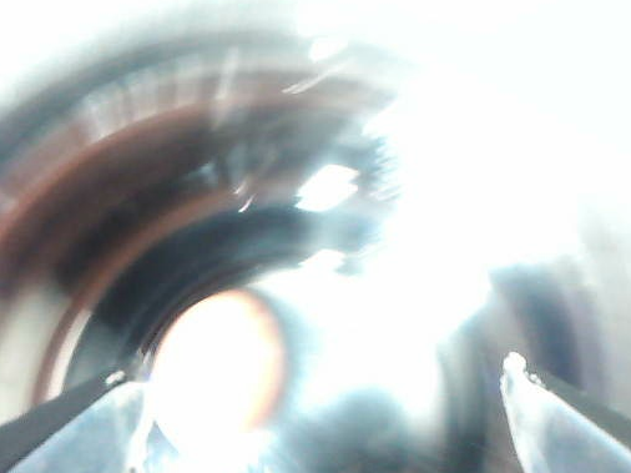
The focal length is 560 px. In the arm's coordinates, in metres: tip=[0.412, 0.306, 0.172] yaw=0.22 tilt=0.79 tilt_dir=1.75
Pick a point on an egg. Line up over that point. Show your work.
Egg: at (220, 377)
Spot straight below the gripper: (313, 435)
Offset right in the picture ≈ -0.043 m
Offset up in the picture ≈ 0.024 m
Picture right, in the arm's axes = (cos(yaw), sin(yaw)) = (cos(0.22), sin(0.22)) = (0.976, 0.218)
Picture up, in the arm's axes = (-sin(yaw), cos(yaw)) = (-0.218, 0.976)
Move = offset right × picture right + offset up × picture up = -0.043 × (0.976, 0.218) + 0.024 × (-0.218, 0.976) = (-0.047, 0.014) m
Goal = tip + move = (0.412, 0.306) + (-0.047, 0.014) = (0.365, 0.320) m
Distance to move = √((-0.047)² + 0.014²) = 0.049 m
Already lined up (within 0.02 m)? 0.049 ≥ 0.02, so no
